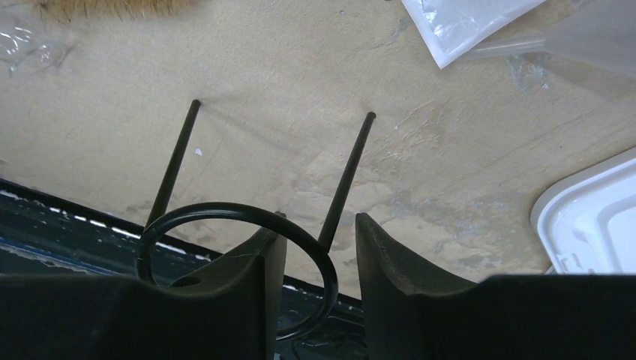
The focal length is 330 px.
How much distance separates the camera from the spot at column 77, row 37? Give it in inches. 8 inches
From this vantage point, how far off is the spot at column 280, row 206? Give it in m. 0.27 meters
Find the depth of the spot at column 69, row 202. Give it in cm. 28 centimeters
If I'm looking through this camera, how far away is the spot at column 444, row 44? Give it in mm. 178 millimeters
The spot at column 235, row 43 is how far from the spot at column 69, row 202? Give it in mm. 208 millimeters
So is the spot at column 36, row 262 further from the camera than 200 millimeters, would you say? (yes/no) yes
